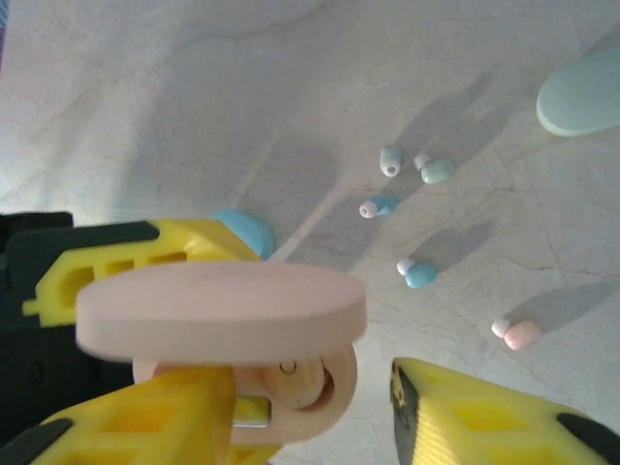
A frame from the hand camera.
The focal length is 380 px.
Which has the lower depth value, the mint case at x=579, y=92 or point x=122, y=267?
point x=122, y=267
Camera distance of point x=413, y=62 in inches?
11
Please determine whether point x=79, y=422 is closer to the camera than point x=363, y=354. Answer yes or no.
yes
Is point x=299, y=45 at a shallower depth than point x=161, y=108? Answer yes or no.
yes
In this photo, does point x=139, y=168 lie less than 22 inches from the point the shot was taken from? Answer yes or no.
yes
